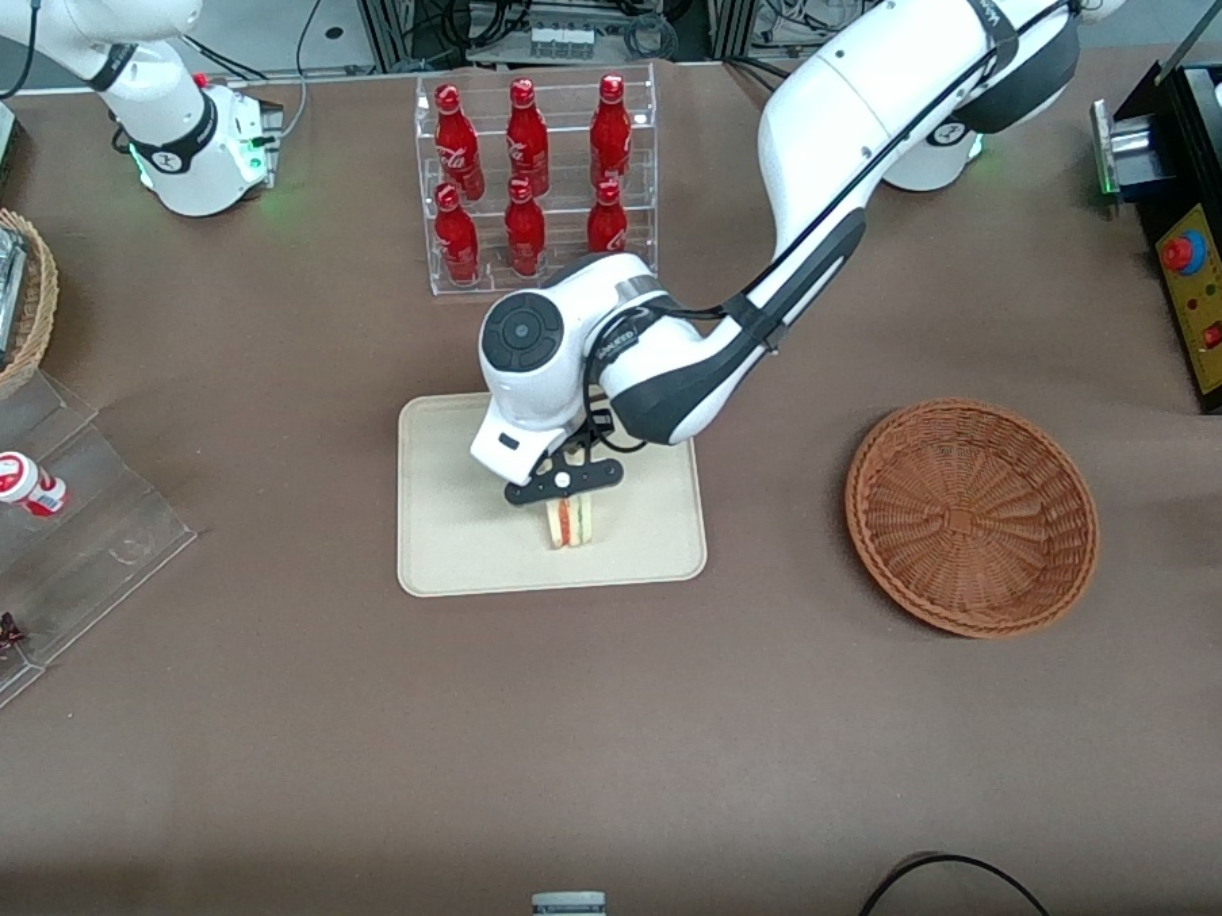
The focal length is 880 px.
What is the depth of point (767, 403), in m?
1.148
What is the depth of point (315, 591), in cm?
108.5
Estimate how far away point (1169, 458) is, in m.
1.103
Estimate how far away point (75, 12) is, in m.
0.967
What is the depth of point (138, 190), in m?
1.330
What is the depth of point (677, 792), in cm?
97.8
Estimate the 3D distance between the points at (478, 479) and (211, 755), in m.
0.445
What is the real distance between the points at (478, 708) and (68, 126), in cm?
110.2
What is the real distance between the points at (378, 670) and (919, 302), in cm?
85.5
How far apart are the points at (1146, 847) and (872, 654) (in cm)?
33.0
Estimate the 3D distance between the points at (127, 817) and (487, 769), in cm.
40.9
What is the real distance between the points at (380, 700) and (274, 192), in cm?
76.3
